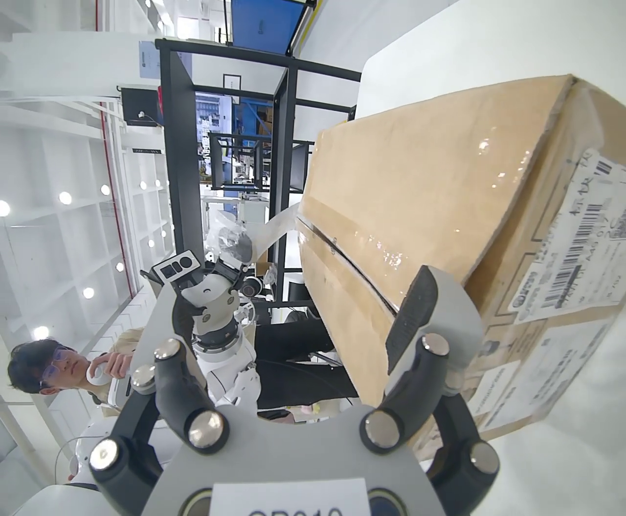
Check the photo: how much farther is pixel x=500, y=26 than pixel x=526, y=122? Answer: 5.8 in
Find the depth of the box located at x=415, y=195. Answer: 5.2 in
Estimate the camera's range to pixel x=76, y=234. Answer: 150.4 in
I'm trying to figure out how much farther back pixel x=212, y=50 is than pixel x=333, y=328. Any idea? Answer: 13.4 in
Report the point-to-point distance between pixel x=333, y=328 and the box located at x=415, y=195. Answer: 6.0 in
